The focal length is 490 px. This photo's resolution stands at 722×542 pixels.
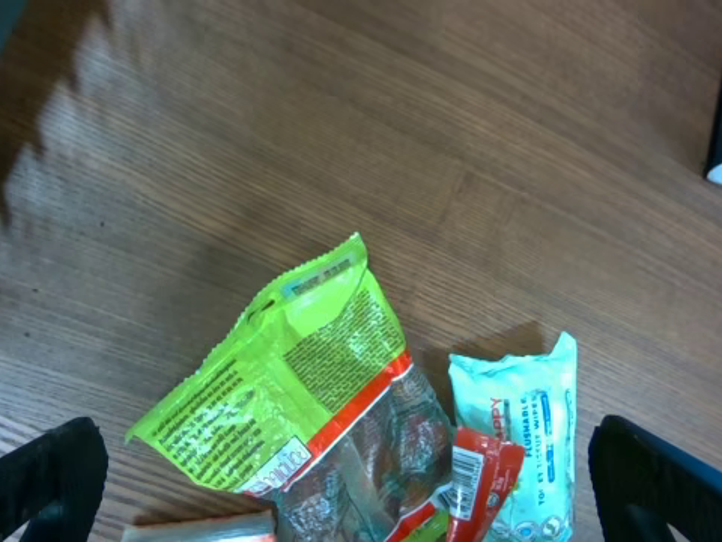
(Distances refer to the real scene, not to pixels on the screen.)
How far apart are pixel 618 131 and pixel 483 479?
23.3cm

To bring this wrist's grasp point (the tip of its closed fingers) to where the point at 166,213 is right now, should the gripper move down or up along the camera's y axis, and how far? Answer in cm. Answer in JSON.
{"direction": "up", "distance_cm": 6.4}

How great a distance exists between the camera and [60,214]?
239mm

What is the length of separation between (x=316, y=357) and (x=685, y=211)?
0.268 metres

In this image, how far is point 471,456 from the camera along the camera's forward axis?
247 mm

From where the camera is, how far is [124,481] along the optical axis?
24.5 cm

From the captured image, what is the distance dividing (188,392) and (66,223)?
0.344 feet

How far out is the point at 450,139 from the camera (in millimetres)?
290

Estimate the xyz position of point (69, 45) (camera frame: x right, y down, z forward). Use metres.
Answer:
(-0.146, -0.113, 0.240)

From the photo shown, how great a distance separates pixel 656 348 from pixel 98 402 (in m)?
0.339

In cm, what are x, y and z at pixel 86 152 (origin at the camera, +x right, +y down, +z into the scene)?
(-13.8, -6.0, 24.2)

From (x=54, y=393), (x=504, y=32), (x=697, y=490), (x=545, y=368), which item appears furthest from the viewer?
(x=504, y=32)

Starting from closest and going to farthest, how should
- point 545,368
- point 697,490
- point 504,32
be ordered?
point 697,490, point 545,368, point 504,32

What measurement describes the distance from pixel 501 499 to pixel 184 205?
0.222 metres

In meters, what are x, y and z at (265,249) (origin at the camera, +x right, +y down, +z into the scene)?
(-0.052, -0.012, 0.263)

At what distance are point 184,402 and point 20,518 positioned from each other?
0.527ft

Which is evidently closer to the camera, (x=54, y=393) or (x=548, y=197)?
(x=54, y=393)

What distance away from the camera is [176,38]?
0.253m

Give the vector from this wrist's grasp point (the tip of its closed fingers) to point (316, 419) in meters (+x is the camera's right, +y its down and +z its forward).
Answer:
(-0.018, 0.036, 0.135)

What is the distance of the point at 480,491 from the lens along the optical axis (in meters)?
0.244

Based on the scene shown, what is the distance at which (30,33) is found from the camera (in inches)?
9.29

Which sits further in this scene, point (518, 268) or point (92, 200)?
point (518, 268)

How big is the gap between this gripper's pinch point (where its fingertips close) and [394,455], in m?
0.166

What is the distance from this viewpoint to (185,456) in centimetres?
22.7

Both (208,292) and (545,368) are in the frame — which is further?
(545,368)

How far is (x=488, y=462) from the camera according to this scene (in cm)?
24.5

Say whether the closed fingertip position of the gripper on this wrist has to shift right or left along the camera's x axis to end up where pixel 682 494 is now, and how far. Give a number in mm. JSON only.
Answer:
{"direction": "right", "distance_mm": 50}
